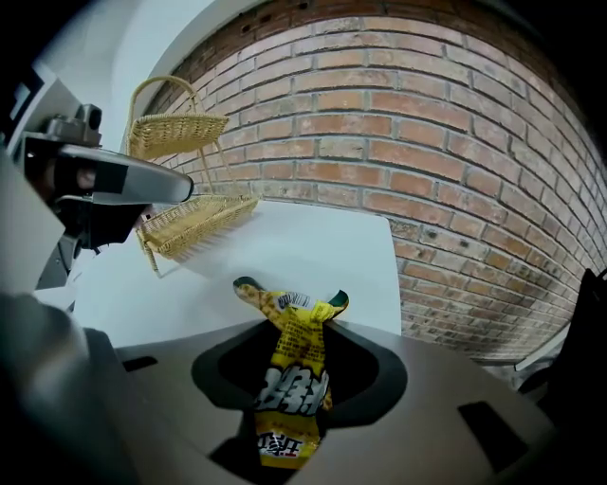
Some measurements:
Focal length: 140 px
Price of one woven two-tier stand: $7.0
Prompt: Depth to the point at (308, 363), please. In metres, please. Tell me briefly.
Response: Somewhere near 0.09 m.

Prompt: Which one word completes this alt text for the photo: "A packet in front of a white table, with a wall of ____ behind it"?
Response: Brick

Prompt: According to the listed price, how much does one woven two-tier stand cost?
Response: 7.0 dollars

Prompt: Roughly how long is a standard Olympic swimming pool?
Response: An Olympic swimming pool is 50 metres long.

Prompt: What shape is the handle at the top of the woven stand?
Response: The handle is a curved arch.

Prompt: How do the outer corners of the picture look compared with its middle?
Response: Much darker, nearly black

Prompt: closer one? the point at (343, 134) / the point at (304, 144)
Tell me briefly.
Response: The point at (343, 134).

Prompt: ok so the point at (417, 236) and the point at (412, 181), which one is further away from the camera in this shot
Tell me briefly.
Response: the point at (417, 236)

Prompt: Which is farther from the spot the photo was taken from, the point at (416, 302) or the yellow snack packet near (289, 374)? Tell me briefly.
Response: I'd go with the point at (416, 302).

